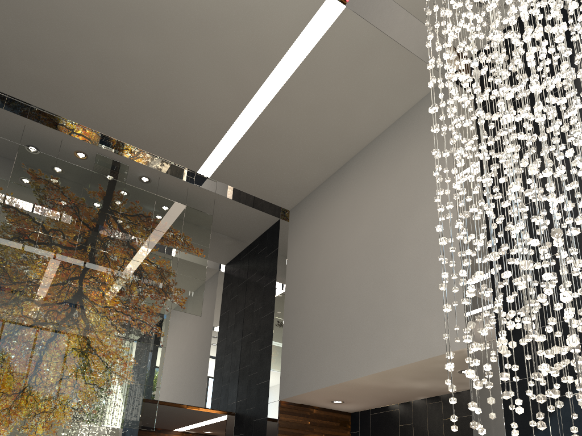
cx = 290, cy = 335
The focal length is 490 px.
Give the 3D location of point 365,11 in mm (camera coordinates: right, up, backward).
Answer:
(716, 3137, -4732)

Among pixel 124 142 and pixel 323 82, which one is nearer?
pixel 323 82

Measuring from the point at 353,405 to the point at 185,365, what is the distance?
273cm

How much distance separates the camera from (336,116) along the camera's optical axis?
6023 mm

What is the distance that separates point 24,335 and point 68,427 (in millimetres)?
1203

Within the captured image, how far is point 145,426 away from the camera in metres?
6.27

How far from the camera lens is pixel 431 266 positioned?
4967mm

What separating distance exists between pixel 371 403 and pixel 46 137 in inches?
225

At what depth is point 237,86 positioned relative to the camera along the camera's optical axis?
5656 millimetres

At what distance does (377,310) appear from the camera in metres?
5.54

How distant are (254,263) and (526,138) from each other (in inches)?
251

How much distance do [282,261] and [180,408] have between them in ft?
9.43

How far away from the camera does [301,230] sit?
7.49 metres

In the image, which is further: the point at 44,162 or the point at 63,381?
the point at 44,162

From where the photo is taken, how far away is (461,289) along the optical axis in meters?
4.57

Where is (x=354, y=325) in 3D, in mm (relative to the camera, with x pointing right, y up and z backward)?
(761, 126, -5832)

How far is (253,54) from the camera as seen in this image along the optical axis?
524 centimetres

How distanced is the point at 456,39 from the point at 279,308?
13.4ft

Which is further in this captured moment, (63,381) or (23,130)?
(23,130)

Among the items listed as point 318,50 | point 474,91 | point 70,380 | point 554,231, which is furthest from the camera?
point 70,380

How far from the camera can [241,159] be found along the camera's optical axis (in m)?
6.86

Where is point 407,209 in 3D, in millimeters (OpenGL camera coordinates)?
(1306, 1415, -5480)

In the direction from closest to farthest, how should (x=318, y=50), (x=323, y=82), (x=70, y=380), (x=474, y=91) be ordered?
(x=474, y=91) → (x=318, y=50) → (x=323, y=82) → (x=70, y=380)
